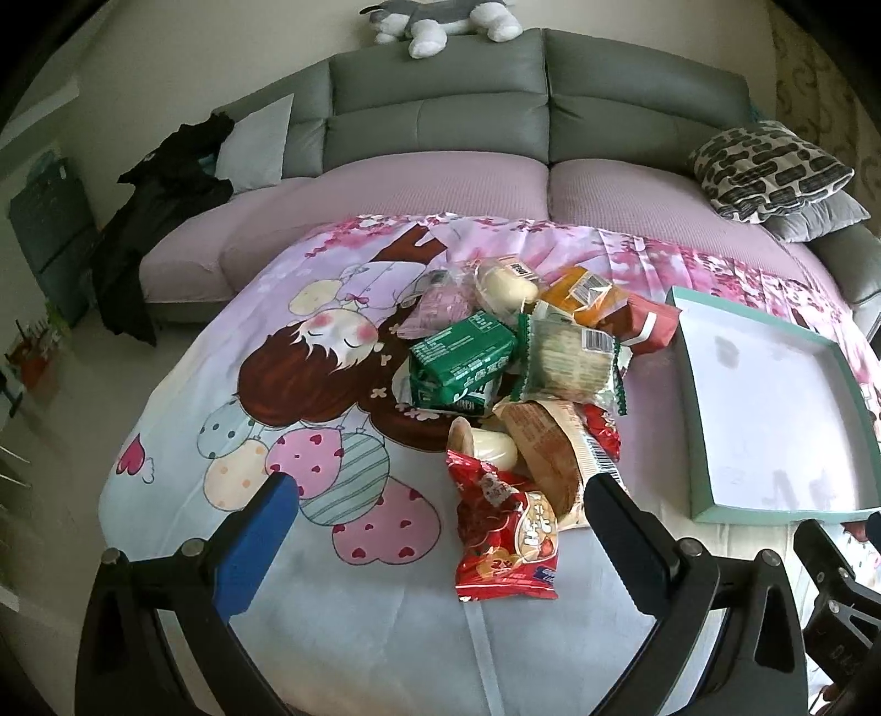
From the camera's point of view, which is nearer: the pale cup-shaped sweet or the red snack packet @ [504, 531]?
The red snack packet.

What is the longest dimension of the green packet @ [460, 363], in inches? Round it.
3 inches.

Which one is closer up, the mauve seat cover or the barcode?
The barcode.

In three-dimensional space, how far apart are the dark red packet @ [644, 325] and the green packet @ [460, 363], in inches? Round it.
5 inches.

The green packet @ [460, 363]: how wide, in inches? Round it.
2 inches.

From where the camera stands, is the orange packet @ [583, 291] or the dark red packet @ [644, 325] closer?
The dark red packet.

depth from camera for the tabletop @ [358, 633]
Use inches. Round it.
6 inches.

